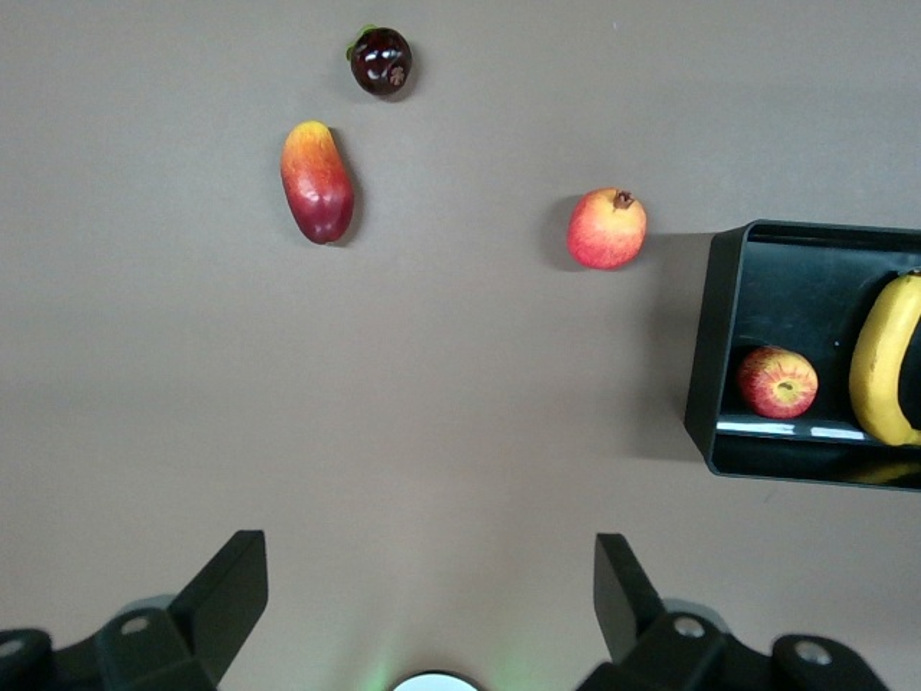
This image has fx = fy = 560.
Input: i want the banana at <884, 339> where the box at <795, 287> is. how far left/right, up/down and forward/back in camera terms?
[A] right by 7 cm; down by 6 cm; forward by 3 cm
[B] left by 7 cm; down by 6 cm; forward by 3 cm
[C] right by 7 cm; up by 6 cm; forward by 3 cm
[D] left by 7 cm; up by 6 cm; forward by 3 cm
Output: D
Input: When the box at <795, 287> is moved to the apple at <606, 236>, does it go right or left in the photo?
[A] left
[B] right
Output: A
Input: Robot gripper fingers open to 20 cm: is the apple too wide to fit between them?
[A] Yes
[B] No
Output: B
